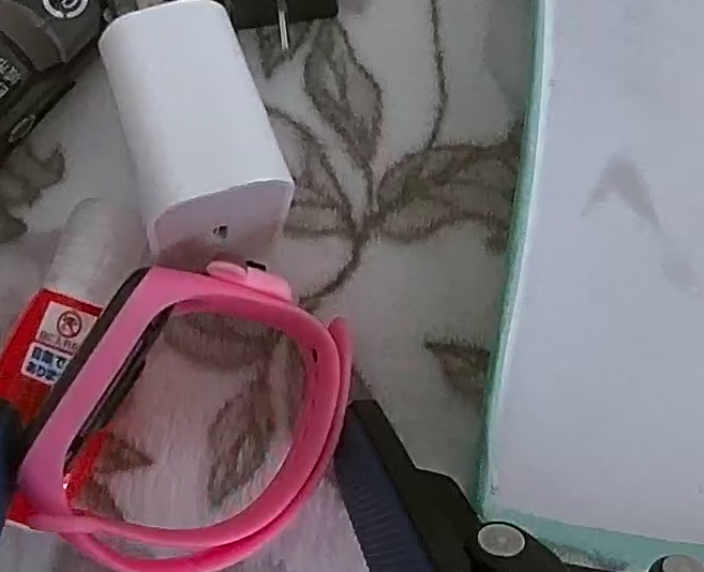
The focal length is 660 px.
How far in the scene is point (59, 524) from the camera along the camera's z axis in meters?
0.101

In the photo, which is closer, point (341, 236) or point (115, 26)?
point (115, 26)

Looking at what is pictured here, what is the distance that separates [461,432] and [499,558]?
0.057m

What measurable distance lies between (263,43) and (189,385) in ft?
0.276

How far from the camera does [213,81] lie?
0.111 m

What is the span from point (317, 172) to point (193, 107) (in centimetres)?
4.4

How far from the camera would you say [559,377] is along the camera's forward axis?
5.26 inches

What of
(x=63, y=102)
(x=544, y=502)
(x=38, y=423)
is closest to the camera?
(x=38, y=423)

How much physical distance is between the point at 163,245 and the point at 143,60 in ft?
0.113

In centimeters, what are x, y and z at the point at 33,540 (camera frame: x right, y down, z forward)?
(-7.3, 6.4, 13.9)

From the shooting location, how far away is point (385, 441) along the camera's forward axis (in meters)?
0.105

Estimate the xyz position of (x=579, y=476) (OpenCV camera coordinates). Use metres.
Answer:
(0.050, 0.040, 0.130)

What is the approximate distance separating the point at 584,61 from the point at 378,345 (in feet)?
0.265

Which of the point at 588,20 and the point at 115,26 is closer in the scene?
the point at 115,26

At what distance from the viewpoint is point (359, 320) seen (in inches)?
5.58

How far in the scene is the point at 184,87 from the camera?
110 mm

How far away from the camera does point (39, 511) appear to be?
0.329 ft

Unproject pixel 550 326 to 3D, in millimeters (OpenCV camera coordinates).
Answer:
(42, 9, 135)

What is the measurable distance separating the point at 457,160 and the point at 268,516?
85 mm

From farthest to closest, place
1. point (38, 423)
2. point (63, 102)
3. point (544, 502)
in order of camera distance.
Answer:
point (63, 102) → point (544, 502) → point (38, 423)

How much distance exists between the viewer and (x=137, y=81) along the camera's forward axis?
10.9cm

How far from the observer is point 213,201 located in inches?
4.33
